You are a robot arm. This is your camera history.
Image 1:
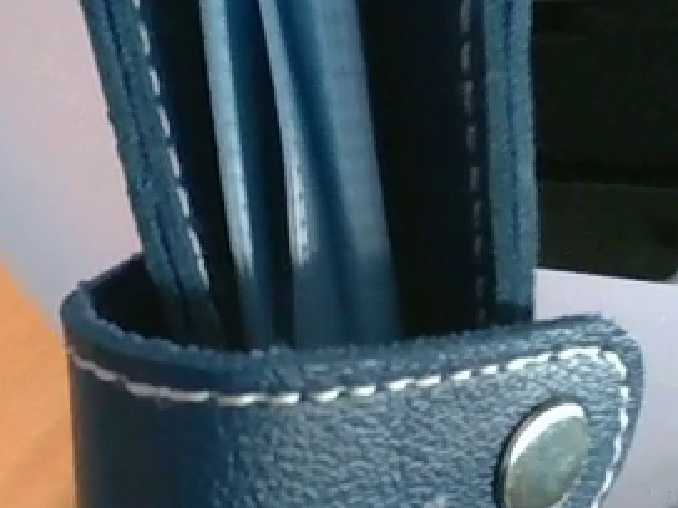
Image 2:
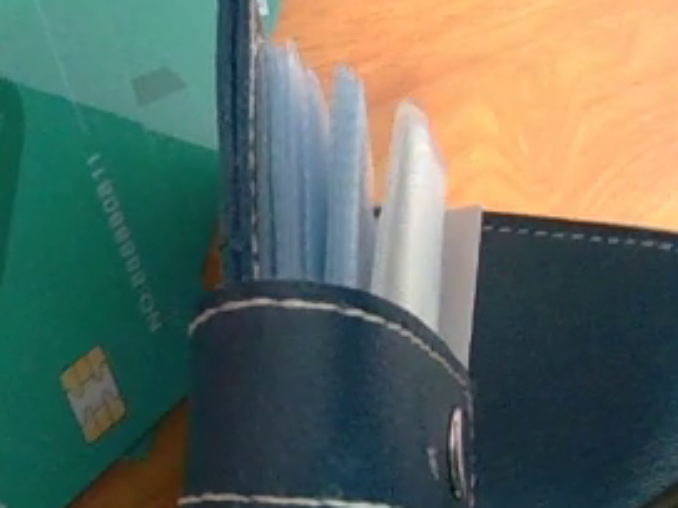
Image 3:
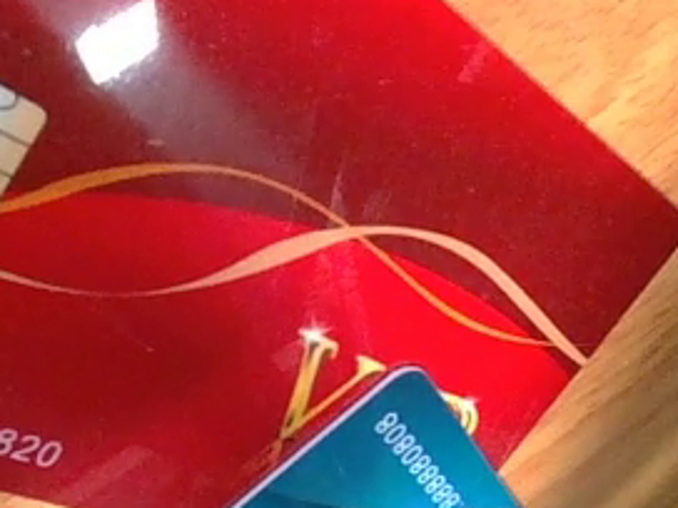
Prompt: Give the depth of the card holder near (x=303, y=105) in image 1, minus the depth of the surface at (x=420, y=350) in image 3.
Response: -23 mm

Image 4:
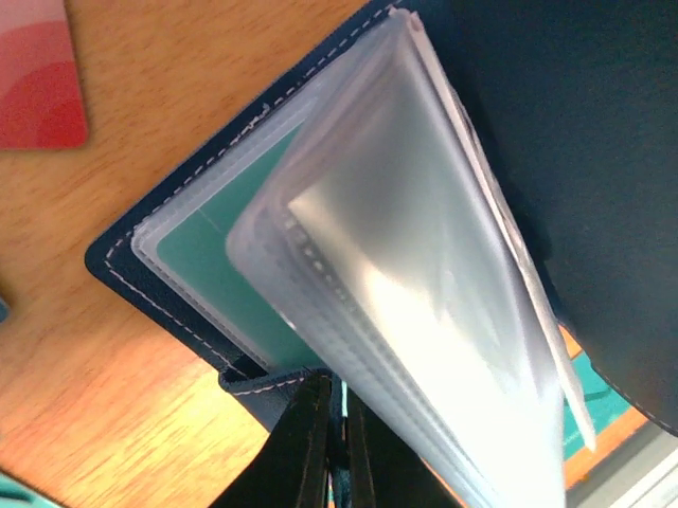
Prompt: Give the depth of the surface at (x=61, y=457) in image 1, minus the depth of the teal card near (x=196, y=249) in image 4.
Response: 543 mm

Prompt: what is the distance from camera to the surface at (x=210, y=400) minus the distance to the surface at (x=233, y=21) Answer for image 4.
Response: 29 mm

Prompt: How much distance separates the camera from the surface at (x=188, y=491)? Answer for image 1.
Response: 62 mm

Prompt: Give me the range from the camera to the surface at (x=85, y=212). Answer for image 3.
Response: 73 mm

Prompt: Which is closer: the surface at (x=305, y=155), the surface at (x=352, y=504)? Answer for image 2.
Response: The surface at (x=352, y=504)

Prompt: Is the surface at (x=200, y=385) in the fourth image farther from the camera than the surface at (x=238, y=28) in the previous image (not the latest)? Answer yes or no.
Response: Yes

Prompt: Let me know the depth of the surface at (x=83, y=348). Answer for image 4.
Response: 92 mm

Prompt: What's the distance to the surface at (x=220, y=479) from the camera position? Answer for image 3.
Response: 92 mm

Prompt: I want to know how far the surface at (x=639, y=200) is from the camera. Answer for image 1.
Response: 191 mm

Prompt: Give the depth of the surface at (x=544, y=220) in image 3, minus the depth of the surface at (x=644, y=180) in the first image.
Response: -93 mm

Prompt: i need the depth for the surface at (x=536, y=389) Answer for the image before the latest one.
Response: 111 mm

